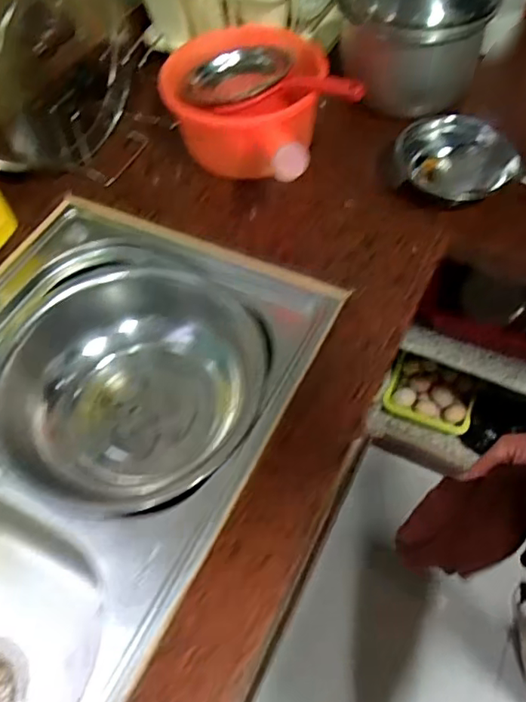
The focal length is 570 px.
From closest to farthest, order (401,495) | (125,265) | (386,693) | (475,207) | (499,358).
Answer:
1. (475,207)
2. (125,265)
3. (499,358)
4. (386,693)
5. (401,495)

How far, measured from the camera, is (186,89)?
0.743m

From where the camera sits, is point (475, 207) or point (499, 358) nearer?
point (475, 207)

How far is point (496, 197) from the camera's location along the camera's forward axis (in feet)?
2.278

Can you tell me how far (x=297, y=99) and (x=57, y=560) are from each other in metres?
0.658

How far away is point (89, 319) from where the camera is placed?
2.527ft

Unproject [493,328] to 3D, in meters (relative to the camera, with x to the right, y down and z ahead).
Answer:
(0.409, -0.040, 1.003)

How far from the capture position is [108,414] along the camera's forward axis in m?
0.761

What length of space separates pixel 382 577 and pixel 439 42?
1.107m

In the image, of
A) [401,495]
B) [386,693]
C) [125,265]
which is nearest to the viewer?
[125,265]

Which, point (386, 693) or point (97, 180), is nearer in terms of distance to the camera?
point (97, 180)

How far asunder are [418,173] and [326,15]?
40.4cm

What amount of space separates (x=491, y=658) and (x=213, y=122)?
1.176 meters

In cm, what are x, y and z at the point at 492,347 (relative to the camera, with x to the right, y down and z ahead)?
(42.4, -0.7, 104.2)

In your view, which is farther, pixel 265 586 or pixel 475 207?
pixel 475 207

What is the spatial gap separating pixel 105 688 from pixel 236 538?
6.44 inches

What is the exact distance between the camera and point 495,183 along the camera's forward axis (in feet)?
2.264

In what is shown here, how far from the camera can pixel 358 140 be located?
2.698ft

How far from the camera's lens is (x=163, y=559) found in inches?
22.07

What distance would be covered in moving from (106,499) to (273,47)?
65.4 centimetres

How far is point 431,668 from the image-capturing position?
47.47 inches

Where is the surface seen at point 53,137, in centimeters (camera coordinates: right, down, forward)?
(-29.2, -29.8, 79.4)

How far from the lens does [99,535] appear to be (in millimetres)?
580
